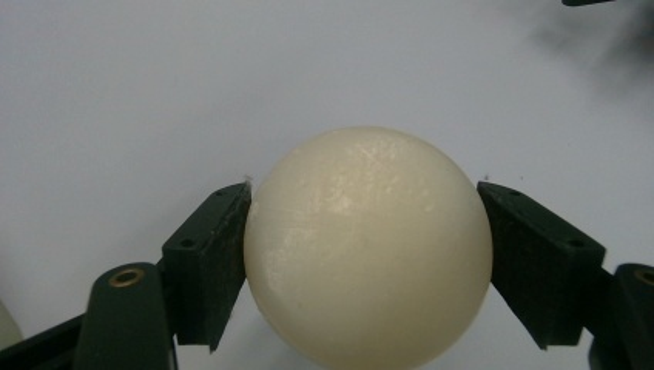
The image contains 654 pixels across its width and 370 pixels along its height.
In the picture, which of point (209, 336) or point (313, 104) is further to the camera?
point (313, 104)

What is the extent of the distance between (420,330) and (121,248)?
0.516 ft

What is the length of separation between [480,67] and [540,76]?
1.64 inches

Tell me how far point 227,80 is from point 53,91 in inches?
4.32

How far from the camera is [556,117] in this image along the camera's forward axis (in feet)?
0.703

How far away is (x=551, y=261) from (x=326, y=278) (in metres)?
0.048

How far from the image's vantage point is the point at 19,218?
0.574 feet

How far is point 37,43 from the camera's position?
22.9cm

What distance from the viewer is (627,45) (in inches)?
9.66

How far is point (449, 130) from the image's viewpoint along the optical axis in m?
0.208

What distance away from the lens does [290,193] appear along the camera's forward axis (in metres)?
0.082

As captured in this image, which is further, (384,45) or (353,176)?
(384,45)

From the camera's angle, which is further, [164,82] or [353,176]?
[164,82]

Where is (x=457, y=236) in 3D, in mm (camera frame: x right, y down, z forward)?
(30, 12, 78)

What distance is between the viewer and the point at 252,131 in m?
0.202

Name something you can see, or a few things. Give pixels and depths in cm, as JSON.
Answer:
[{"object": "cream ball", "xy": [369, 247], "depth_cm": 7.5}]

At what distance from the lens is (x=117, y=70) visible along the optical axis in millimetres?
221

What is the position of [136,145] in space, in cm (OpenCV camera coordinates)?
(-11.2, -2.3, 19.6)
